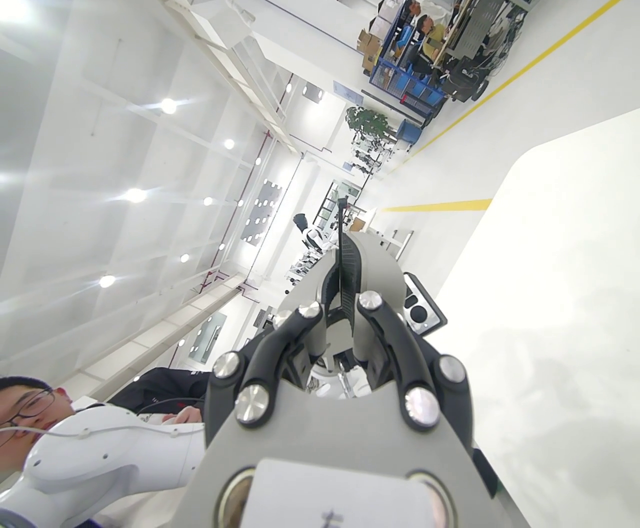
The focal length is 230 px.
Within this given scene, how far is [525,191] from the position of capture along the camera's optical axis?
1.662 feet

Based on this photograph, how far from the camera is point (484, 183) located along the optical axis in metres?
1.94

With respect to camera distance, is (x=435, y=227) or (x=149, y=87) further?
(x=149, y=87)

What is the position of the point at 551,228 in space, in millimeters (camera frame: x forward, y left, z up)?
(403, -384, 34)

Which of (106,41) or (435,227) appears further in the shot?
(106,41)

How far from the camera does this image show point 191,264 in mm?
5707

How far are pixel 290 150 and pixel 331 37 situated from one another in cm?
328.1

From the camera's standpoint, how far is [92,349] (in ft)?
13.48

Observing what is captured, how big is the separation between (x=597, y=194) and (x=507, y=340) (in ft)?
0.91

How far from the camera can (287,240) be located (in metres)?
7.04

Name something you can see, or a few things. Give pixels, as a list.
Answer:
- zip tie (340, 227)

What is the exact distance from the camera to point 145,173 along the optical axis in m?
3.84

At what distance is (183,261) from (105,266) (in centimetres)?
165.0

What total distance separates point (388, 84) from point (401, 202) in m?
2.36

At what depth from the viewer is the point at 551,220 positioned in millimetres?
412

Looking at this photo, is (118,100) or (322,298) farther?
(118,100)

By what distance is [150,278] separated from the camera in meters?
4.70

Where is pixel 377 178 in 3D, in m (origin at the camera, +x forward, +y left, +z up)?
(6.646, -1.152, 2.037)
